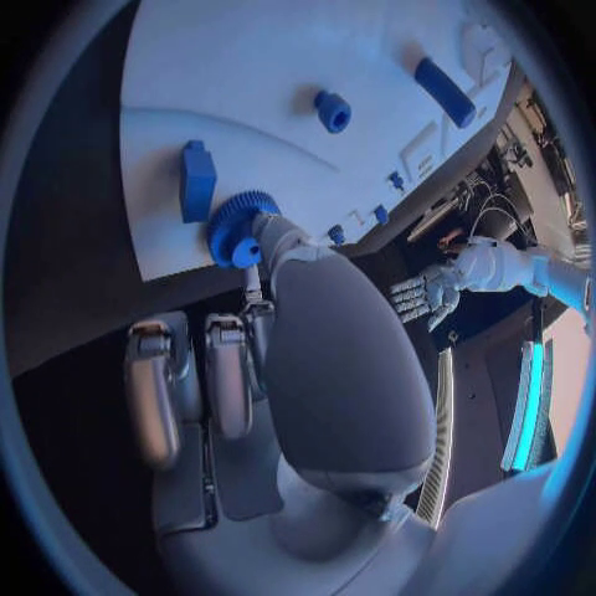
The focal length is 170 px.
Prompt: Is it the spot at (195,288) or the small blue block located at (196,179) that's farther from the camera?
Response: the spot at (195,288)

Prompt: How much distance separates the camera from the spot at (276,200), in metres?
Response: roughly 0.125 metres

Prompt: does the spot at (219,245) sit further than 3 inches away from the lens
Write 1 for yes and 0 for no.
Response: 1

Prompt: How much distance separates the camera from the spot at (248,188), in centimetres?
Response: roughly 10.0 centimetres

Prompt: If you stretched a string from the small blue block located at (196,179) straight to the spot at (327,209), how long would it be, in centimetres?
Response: roughly 15.1 centimetres

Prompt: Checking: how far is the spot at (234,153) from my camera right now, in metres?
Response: roughly 0.072 metres

